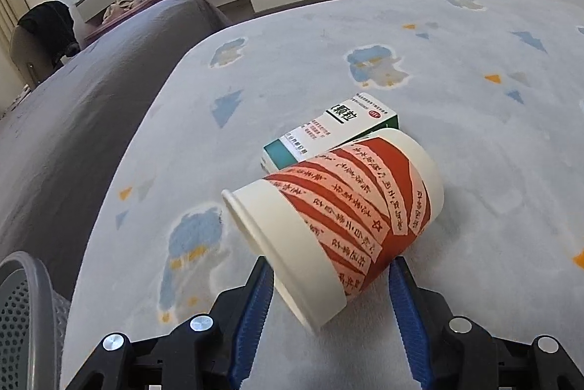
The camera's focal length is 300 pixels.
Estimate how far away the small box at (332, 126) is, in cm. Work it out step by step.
Physical size ≈ 8.0 cm
Edge pixels: (262, 152), (387, 107)
Size in pixels = √((387 − 262)² + (152 − 107)²) = 133 px
Depth = focal length × physical size ÷ size in pixels = 300 × 8.0 ÷ 133 = 18.0 cm
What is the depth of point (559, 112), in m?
0.19
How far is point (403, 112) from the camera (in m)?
0.22
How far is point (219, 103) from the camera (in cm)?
27.4
